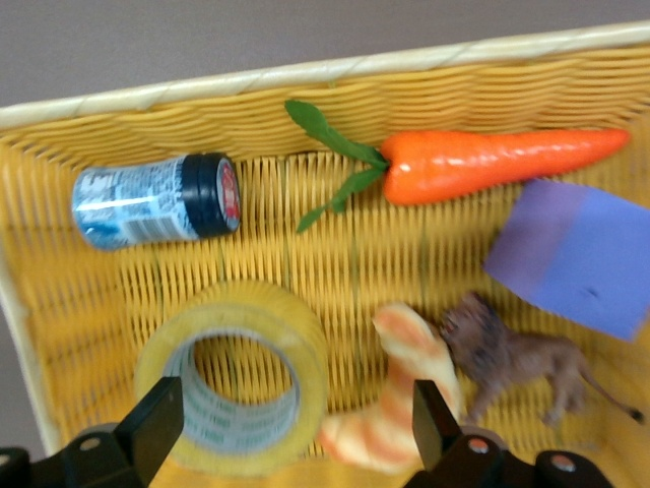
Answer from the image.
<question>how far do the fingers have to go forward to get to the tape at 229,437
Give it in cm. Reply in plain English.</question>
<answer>About 7.6cm, forward only.</answer>
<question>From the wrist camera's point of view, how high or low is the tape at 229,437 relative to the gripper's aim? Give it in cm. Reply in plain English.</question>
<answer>A correction of 7.1cm down.</answer>
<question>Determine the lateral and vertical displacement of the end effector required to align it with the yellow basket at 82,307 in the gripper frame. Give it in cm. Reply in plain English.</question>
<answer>Correction is 14.3cm left and 1.1cm up.</answer>
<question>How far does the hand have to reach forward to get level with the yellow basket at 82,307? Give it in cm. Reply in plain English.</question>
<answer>Something like 8.6cm.</answer>
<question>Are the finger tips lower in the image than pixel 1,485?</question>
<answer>No.</answer>
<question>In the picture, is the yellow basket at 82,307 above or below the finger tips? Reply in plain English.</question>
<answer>In the picture, the yellow basket at 82,307 is above the finger tips.</answer>
